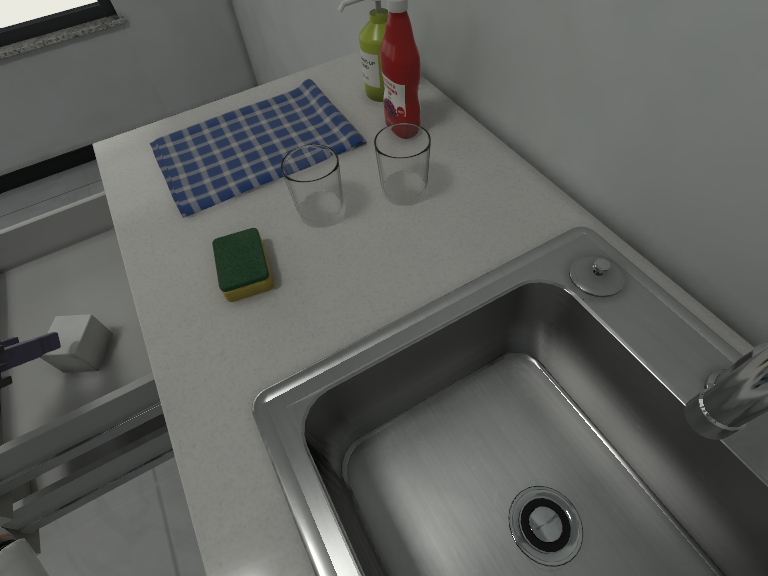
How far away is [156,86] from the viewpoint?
7.304 feet

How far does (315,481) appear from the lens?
453mm

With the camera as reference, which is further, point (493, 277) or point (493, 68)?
point (493, 68)

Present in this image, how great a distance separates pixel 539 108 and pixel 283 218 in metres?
0.41

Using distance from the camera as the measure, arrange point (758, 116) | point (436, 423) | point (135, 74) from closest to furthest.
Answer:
1. point (758, 116)
2. point (436, 423)
3. point (135, 74)

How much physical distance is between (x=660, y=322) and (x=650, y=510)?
9.71 inches

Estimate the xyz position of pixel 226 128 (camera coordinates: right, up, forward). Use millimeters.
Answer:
(-291, 295, 820)

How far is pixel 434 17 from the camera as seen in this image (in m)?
0.77

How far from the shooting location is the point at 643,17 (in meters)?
0.46

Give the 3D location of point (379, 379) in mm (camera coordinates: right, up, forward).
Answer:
(-6, -115, 557)

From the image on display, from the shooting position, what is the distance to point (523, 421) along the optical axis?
0.64 metres

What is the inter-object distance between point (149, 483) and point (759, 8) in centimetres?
164.0

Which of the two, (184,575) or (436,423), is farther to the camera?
(184,575)

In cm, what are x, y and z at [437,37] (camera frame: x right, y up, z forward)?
(9.5, 44.3, 78.5)

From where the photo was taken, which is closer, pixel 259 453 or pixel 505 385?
pixel 259 453

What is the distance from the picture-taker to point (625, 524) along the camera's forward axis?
56.0cm

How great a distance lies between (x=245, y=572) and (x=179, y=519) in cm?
106.6

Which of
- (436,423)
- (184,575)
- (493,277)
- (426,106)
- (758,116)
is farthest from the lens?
(184,575)

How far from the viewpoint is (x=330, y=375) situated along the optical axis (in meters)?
0.52

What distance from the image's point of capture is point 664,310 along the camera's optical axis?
1.767ft

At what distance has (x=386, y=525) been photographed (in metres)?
0.58

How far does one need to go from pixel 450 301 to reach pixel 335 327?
0.492ft

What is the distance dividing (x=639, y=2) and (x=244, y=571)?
2.229 feet
